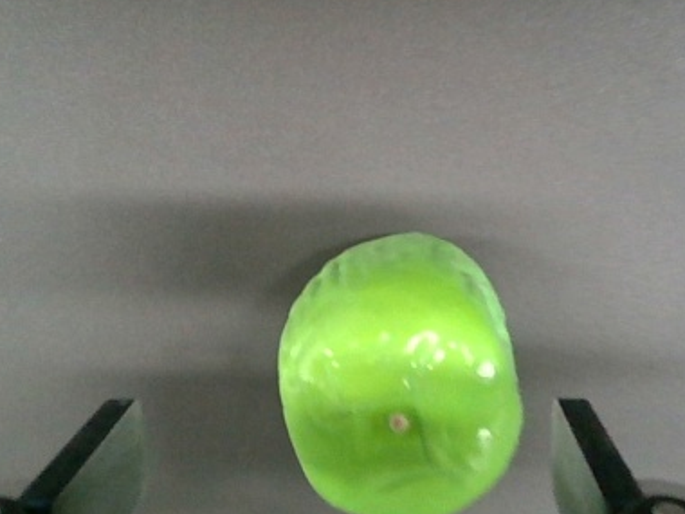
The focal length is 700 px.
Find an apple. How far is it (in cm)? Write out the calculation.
Position in the image: (399, 377)
Opposite edges: (282, 405), (514, 359)
Apparent size = sqrt((514 - 282)**2 + (405 - 359)**2) = 237 px
Actual size ~ 5.6 cm
Distance = focal length * actual size / apparent size = 700 * 5.6 / 237 = 16.5 cm
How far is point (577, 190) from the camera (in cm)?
21.9
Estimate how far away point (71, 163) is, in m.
0.23
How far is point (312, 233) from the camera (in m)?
0.22
